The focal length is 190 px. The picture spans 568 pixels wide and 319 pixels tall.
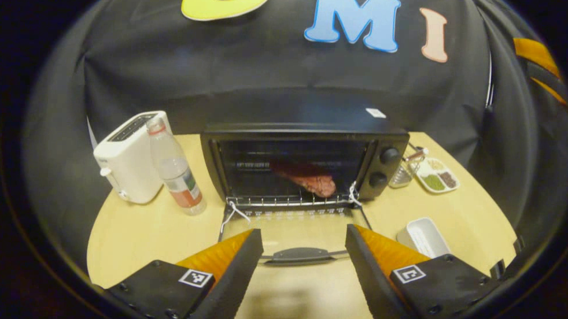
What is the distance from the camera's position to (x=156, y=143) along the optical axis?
0.245m

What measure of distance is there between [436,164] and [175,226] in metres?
0.751

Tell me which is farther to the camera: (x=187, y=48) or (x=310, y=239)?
(x=187, y=48)

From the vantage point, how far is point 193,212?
0.346 m

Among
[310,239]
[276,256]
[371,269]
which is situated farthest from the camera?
[310,239]

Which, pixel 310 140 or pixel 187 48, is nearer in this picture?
pixel 310 140

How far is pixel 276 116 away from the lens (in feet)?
0.995

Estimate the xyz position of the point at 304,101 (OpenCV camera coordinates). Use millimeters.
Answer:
(43, -141, 381)

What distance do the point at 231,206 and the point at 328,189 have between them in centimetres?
18.7

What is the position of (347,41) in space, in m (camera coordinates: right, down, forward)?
(0.195, -0.428, 0.455)

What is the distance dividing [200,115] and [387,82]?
0.679 metres

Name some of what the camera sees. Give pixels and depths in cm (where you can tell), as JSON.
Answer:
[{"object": "wire basket", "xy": [402, 174]}, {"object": "white toaster", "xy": [127, 165]}, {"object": "clear bottle", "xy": [176, 168]}, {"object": "seasoning dish", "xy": [436, 174], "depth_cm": 41.7}, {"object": "black electric oven", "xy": [384, 159], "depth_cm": 29.2}, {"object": "white tray", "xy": [422, 237], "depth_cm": 26.5}]

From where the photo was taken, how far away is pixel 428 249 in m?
0.237

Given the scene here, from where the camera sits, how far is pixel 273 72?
1.669 ft

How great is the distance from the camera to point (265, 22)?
0.402 metres

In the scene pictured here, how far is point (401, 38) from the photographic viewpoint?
1.409ft

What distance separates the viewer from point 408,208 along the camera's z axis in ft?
1.135

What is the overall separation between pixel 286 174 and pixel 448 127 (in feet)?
3.071
